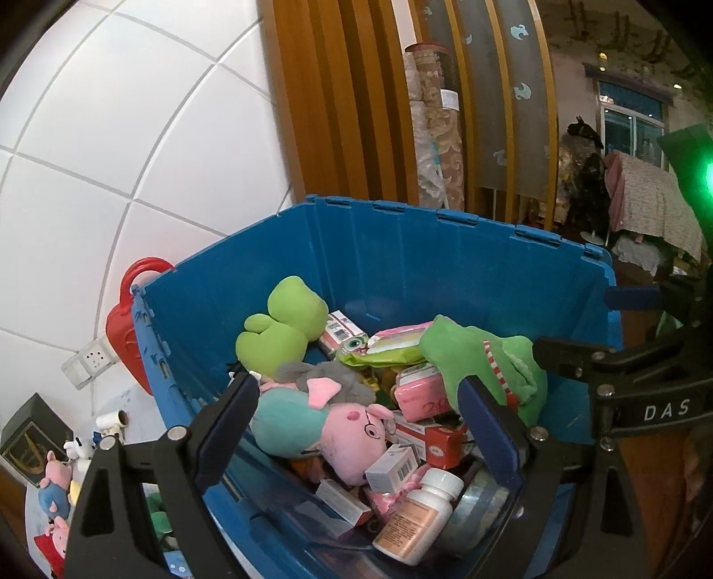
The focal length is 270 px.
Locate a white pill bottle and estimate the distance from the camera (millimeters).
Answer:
(419,516), 185 millimeters

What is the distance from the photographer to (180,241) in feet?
1.912

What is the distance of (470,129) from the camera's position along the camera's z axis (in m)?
1.039

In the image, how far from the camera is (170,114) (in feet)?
1.414

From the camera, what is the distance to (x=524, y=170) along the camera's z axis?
101.5cm

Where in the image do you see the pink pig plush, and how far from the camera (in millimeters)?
[338, 427], 295 millimeters

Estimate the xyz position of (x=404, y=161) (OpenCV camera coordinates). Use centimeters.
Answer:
(17.2, -49.3, 87.1)

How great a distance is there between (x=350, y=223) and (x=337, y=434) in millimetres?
355

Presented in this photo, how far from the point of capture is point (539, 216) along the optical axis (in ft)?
8.411

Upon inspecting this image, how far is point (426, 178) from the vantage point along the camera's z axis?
94.0cm

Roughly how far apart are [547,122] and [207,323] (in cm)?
145.2

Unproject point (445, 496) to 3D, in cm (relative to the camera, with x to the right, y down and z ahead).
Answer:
(8.6, 18.7, 20.2)

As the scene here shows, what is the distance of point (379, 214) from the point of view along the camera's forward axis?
43.4cm

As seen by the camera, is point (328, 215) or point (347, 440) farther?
point (328, 215)

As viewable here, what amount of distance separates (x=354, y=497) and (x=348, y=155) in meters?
0.775

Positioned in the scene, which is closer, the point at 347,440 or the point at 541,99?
the point at 347,440

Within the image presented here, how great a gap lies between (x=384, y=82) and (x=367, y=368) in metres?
0.865

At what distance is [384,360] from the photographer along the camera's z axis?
35.9 cm
